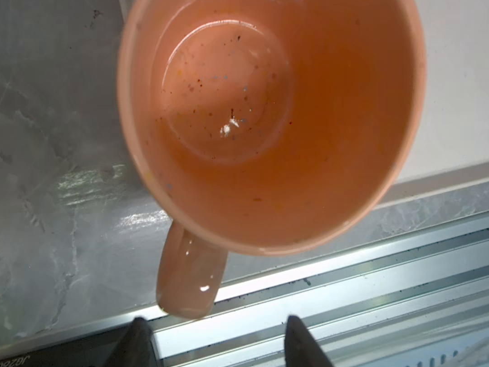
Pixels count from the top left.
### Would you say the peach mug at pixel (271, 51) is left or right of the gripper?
right

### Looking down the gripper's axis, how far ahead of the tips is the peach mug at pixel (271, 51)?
approx. 10 centimetres

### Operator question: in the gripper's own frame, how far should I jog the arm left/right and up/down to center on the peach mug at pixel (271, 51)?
3 centimetres to the right, 6 centimetres up

